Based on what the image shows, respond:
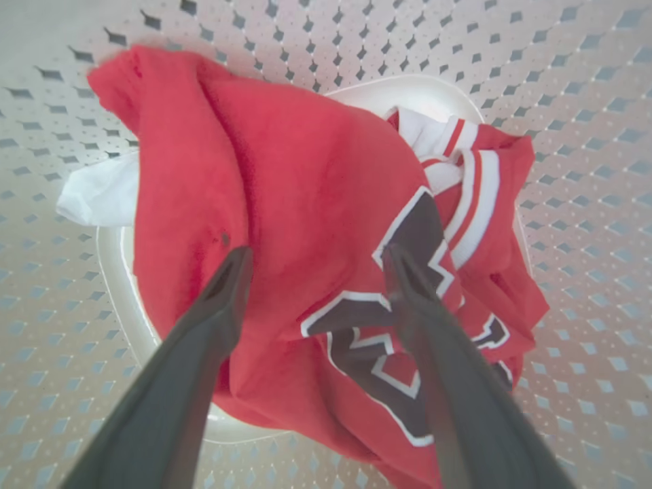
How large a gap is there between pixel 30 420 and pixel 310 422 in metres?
0.134

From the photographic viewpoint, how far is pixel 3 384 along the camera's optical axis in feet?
0.471

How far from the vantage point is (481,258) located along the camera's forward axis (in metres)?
0.131

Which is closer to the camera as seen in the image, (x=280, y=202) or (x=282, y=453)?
(x=280, y=202)

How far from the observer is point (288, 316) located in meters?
0.115

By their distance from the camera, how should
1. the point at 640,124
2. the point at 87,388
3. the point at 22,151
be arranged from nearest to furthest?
1. the point at 640,124
2. the point at 22,151
3. the point at 87,388

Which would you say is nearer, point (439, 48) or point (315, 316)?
point (315, 316)

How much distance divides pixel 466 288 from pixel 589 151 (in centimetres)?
7.5

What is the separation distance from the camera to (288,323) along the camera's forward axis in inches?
4.53

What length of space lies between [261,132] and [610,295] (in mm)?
161

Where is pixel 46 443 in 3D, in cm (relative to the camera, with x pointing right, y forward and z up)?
(-13.2, 15.3, -9.4)

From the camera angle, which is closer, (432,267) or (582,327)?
(432,267)

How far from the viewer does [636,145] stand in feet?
0.367

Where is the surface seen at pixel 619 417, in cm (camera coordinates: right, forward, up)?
(11.8, 13.0, -7.0)

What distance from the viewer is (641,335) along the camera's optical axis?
129 millimetres

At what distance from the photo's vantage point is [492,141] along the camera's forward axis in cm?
16.9

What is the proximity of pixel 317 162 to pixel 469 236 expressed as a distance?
0.065 metres

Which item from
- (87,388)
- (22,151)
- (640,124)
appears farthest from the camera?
(87,388)

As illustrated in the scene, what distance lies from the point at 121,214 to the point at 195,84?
110 millimetres

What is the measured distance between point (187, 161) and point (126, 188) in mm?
92

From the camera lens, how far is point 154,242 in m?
0.127

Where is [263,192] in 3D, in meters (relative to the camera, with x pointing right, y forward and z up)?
(-0.023, 0.123, 0.019)

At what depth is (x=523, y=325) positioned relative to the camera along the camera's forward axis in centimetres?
13.1
